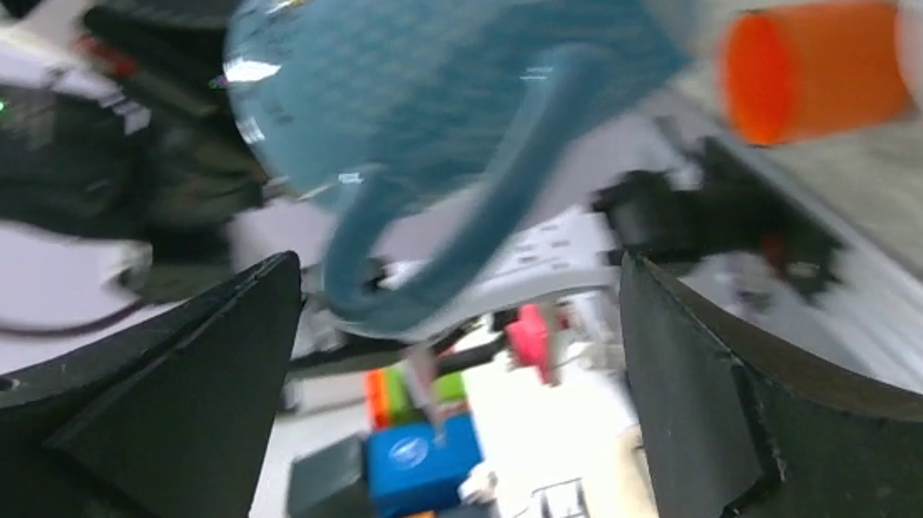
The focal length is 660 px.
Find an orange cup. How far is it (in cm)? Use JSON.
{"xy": [808, 67], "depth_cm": 37.0}
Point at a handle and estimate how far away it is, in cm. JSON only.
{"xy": [562, 84], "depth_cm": 13.4}
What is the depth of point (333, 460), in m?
2.885
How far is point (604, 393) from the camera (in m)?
2.119
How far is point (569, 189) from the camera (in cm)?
89.3
